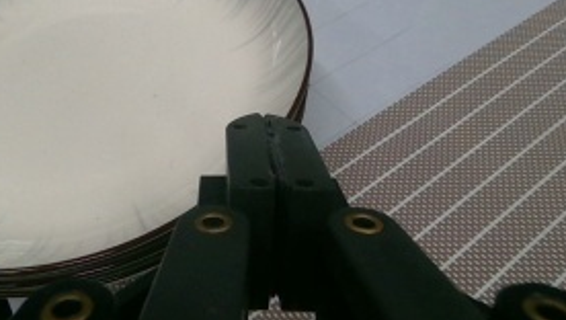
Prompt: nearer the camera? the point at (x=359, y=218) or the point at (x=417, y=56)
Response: the point at (x=359, y=218)

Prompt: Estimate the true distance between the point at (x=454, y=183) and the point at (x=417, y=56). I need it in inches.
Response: 3.0 inches

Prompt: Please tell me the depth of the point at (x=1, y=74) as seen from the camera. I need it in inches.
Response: 7.8 inches

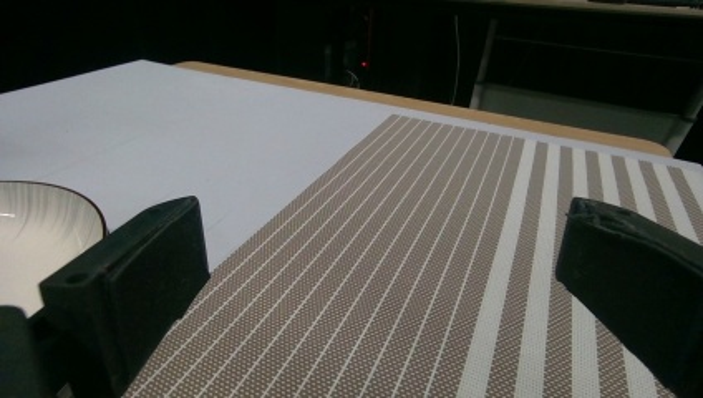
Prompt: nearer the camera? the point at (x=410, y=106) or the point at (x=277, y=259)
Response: the point at (x=277, y=259)

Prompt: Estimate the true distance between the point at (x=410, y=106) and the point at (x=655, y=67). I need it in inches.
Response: 51.8 inches

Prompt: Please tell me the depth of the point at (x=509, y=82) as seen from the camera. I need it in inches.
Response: 60.6 inches

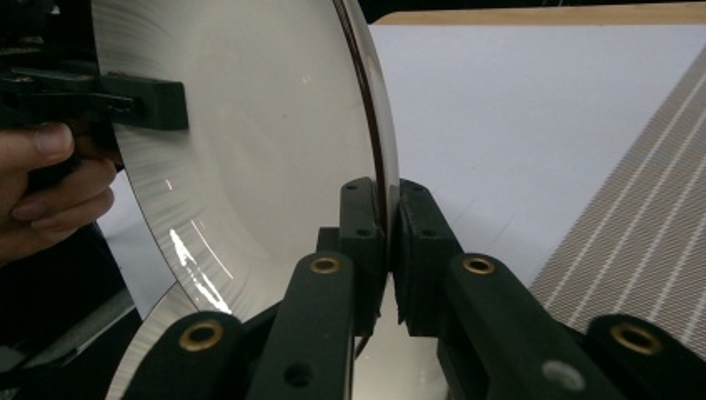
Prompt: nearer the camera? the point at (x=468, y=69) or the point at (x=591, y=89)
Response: the point at (x=591, y=89)

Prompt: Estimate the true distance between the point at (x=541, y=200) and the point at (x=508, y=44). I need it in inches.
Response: 9.9 inches

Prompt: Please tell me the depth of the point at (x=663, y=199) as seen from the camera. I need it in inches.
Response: 8.2 inches

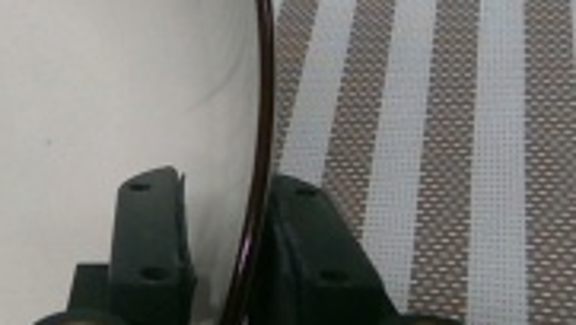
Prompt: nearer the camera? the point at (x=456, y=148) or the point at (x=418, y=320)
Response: the point at (x=418, y=320)

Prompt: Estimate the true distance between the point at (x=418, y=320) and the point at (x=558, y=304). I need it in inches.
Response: 3.2 inches

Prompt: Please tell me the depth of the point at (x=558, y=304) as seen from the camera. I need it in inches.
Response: 5.8 inches

